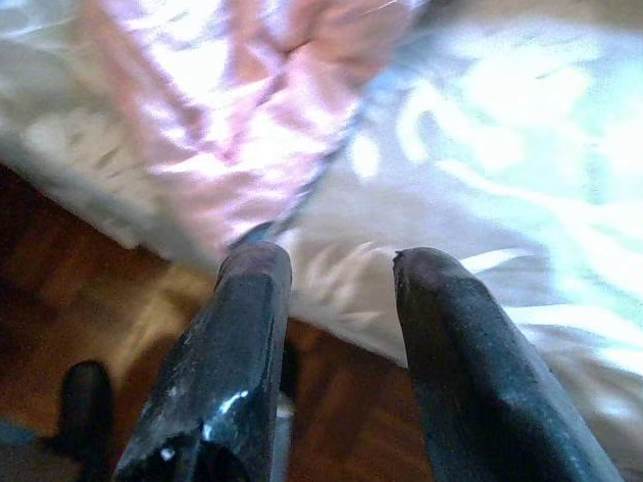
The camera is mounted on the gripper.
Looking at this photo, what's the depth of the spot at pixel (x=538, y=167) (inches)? 10.3 inches
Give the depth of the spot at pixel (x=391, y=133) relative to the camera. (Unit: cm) 25.7 centimetres
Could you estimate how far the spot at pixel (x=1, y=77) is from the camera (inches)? 10.5 inches
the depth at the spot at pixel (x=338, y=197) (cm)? 25.8 centimetres
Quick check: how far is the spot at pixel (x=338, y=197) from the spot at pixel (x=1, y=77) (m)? 0.237 metres
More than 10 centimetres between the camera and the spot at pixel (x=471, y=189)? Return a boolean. true
